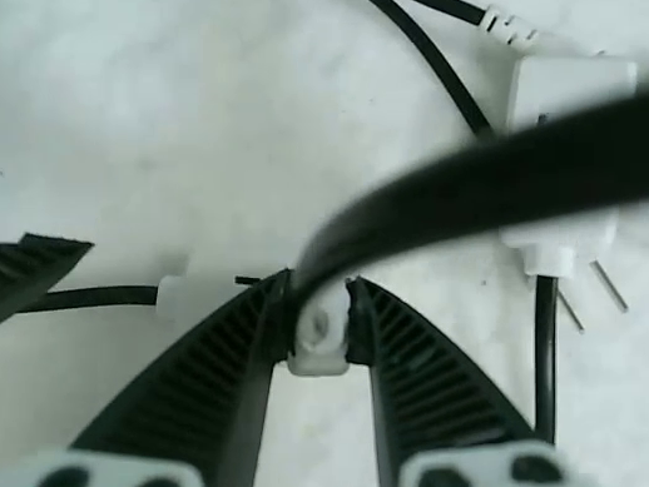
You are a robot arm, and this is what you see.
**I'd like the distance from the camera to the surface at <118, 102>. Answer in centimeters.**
16.8

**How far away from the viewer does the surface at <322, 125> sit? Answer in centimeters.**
16.7

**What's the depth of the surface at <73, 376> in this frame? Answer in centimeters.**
15.6

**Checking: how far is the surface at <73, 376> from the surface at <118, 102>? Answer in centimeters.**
7.8

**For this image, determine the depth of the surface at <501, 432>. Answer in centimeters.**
8.6

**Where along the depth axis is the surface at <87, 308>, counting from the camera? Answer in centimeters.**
15.9

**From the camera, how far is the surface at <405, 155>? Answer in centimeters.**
16.6

